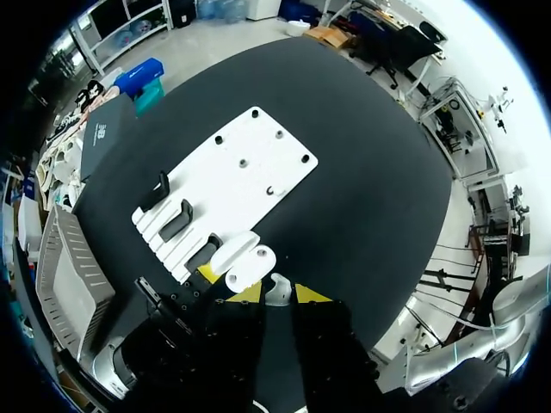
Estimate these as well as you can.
Find the distance between the spot at (218, 218) and the camera.
Answer: About 25.7 cm
Which is at a greater distance from the camera, the open case located at (243, 257) or the spot at (131, 151)?
Answer: The spot at (131, 151)
Give the depth of the white board located at (258, 164) relative to the camera.
Answer: About 27.6 cm
What's the distance to the spot at (231, 221) from the camera position?
Answer: About 26.0 cm
